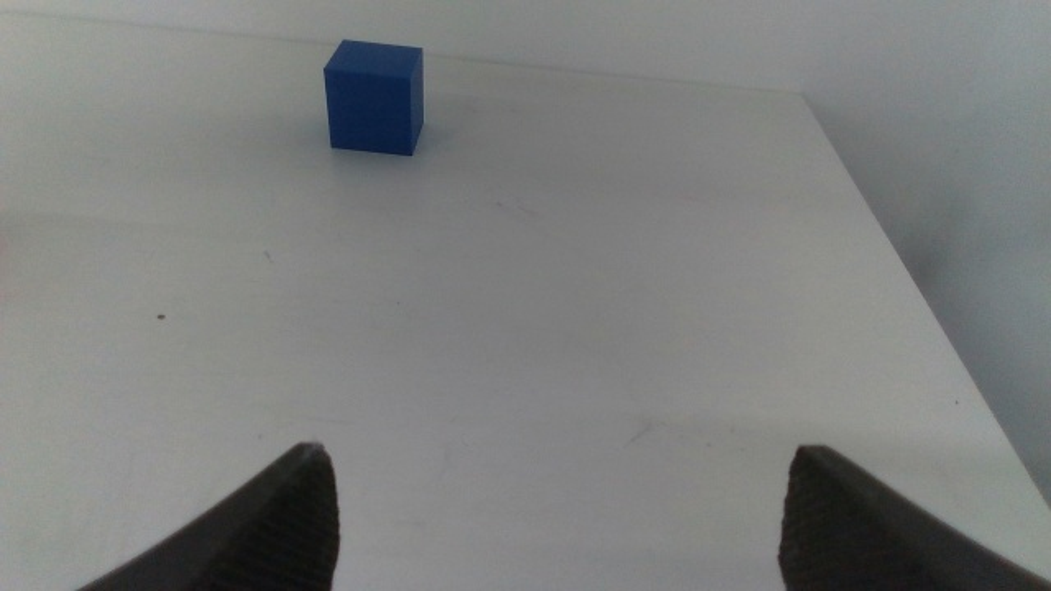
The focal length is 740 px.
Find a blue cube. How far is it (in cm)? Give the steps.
Pixel: (371, 97)
Edges: (373, 43), (373, 151)
Size in pixels = 151 - 43 = 108 px
Physical size ≈ 6.7 cm
Distance from the camera = focal length · physical size / size in pixels = 740 · 6.7 / 108 = 45.9 cm
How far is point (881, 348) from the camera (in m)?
0.368
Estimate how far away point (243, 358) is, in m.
0.320
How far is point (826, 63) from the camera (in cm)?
59.8
